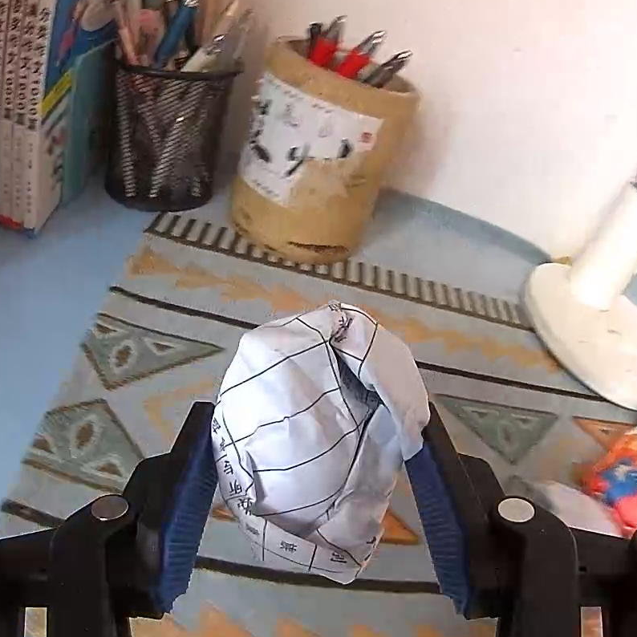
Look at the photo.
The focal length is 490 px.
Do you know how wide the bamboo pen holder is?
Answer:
about 4 inches
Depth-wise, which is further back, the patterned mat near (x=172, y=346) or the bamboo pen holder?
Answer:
the bamboo pen holder
